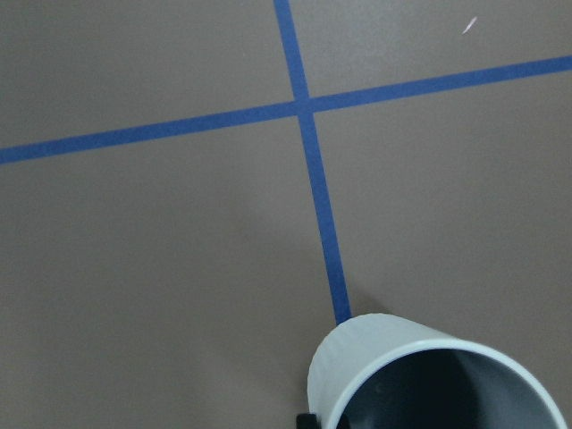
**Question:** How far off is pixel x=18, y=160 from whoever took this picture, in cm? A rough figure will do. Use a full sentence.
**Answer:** The depth of pixel x=18, y=160 is 27 cm.

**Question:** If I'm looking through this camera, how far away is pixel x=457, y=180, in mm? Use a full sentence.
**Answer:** Along the camera's viewing axis, pixel x=457, y=180 is 273 mm out.

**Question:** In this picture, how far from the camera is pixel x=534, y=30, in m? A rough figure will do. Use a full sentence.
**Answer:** The distance between the lens and pixel x=534, y=30 is 0.28 m.

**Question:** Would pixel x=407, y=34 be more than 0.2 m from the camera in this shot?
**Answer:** yes

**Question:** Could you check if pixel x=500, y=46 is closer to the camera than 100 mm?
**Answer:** no

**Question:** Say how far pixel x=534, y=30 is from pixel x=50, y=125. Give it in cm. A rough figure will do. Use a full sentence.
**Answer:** distance from pixel x=534, y=30 to pixel x=50, y=125 is roughly 34 cm

